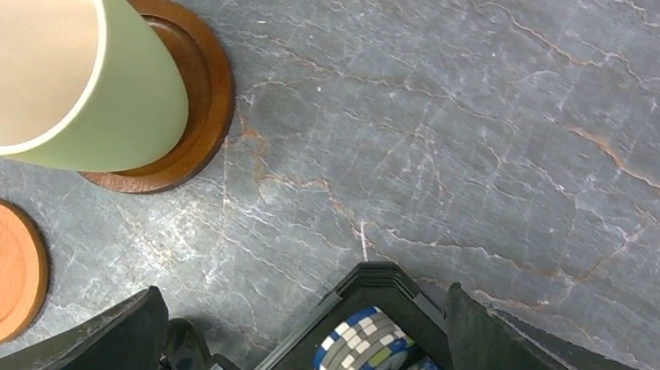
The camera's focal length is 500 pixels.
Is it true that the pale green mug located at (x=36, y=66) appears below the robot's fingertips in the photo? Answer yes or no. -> no
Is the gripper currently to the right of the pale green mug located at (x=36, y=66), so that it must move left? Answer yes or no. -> yes
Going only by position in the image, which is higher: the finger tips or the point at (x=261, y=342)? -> the finger tips
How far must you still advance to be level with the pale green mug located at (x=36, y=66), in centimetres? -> 12.4 cm
